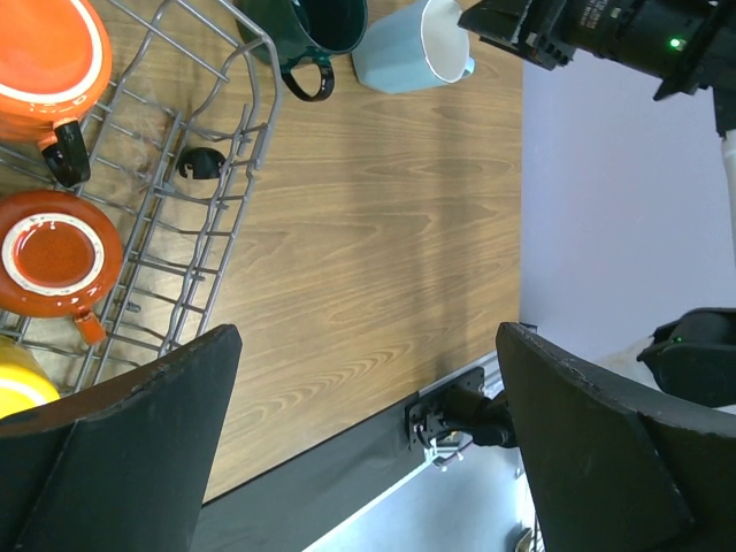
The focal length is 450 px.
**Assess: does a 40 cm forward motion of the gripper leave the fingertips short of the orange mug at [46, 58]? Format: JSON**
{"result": false}

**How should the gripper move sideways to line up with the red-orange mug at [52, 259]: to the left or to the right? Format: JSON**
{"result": "left"}

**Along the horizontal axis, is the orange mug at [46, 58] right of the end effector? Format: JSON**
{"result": false}

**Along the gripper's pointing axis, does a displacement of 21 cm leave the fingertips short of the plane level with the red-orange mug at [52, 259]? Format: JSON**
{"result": false}

